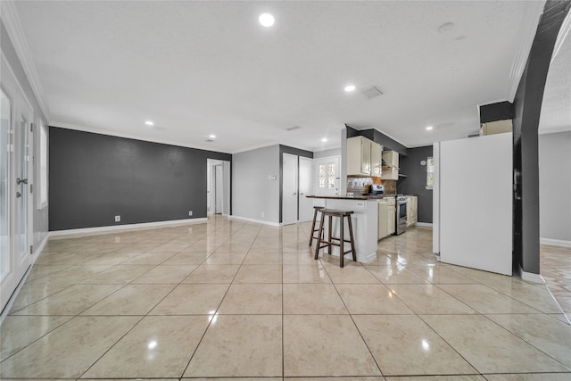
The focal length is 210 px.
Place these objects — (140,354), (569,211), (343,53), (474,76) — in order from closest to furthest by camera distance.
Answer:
(140,354), (343,53), (474,76), (569,211)

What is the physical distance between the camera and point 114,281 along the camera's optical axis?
2381 mm

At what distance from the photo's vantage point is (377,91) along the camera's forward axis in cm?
300

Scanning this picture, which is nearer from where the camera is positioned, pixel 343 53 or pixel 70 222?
pixel 343 53

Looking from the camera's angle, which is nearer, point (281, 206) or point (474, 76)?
point (474, 76)

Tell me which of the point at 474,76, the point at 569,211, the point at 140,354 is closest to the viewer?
the point at 140,354

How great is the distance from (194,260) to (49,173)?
4.19 meters

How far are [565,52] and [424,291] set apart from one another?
2.93m

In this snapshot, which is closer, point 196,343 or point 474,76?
point 196,343

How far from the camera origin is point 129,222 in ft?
18.2

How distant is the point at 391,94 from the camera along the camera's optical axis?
310cm

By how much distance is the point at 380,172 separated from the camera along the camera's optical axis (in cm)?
512

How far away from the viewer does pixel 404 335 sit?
1531 mm

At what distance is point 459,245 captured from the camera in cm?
293

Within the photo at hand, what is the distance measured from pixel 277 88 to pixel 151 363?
3.09 meters

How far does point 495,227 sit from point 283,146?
492 cm

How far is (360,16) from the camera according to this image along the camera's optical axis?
1721mm

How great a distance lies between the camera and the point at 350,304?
6.34 feet

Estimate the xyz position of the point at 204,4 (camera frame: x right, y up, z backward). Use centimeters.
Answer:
(-63, 145, -163)

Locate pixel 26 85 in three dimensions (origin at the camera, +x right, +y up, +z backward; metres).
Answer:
(-3.17, 1.29, -2.56)

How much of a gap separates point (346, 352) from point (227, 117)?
4.07m

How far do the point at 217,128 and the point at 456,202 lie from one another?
475 cm

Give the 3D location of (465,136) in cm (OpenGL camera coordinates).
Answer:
(459, 139, -535)
